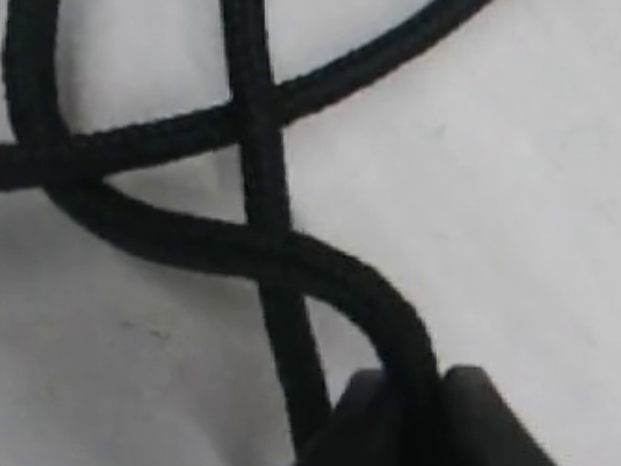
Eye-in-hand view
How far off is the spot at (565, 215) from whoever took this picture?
177 mm
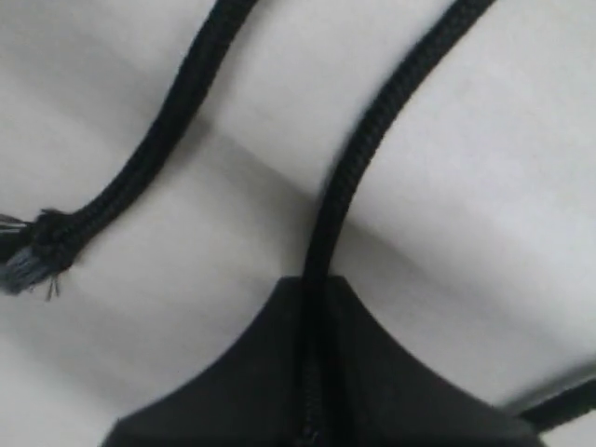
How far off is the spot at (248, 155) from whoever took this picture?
116 mm
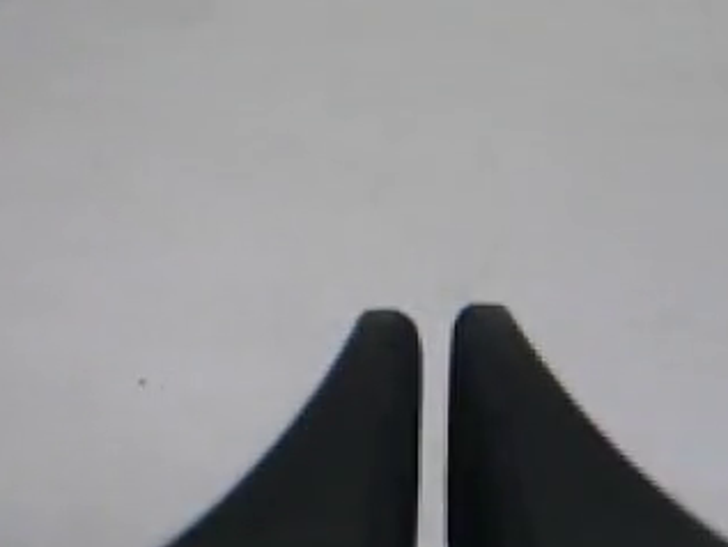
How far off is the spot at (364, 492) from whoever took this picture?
81 mm
